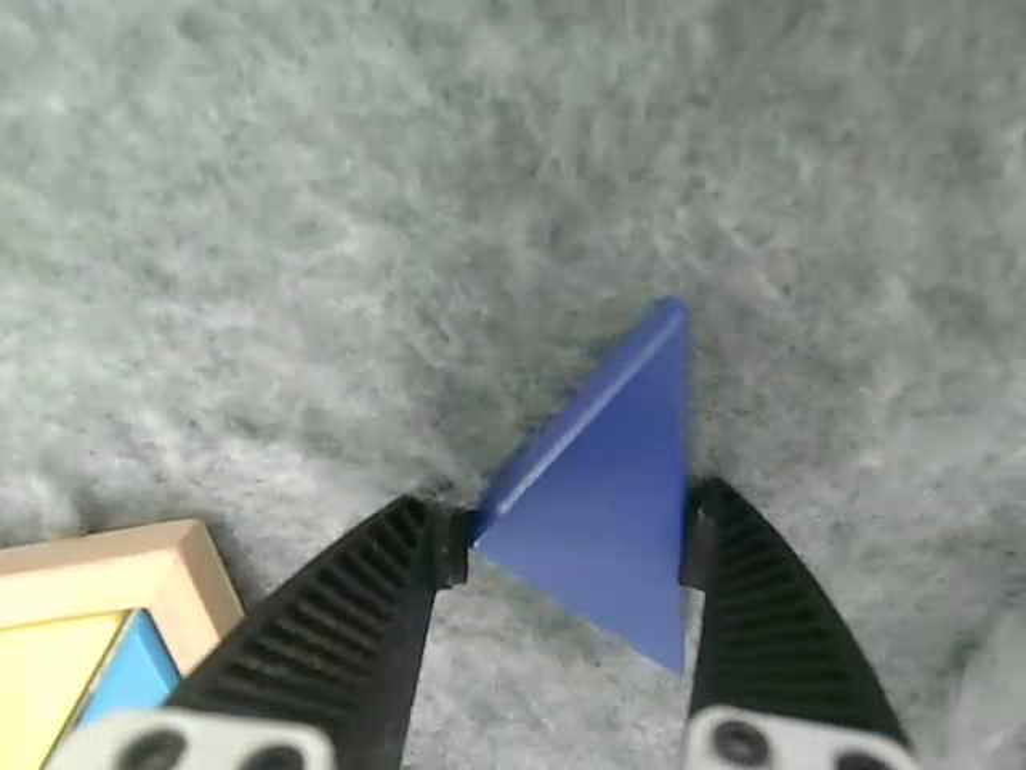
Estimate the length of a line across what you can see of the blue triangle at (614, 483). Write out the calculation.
Physical size: about 3.0 cm
Edge pixels: (492, 482), (686, 485)
Apparent size = sqrt((686 - 492)^2 + (485 - 482)^2) = 194 px
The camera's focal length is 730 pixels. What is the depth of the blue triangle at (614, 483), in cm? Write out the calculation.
Distance from the camera = focal length * physical size / apparent size = 730 * 3.0 / 194 = 11.3 cm
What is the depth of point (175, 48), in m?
0.094
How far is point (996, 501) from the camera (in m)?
0.113
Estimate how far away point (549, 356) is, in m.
0.108
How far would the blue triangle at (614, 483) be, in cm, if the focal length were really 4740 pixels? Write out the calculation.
Distance from the camera = focal length * physical size / apparent size = 4740 * 3.0 / 194 = 73.3 cm
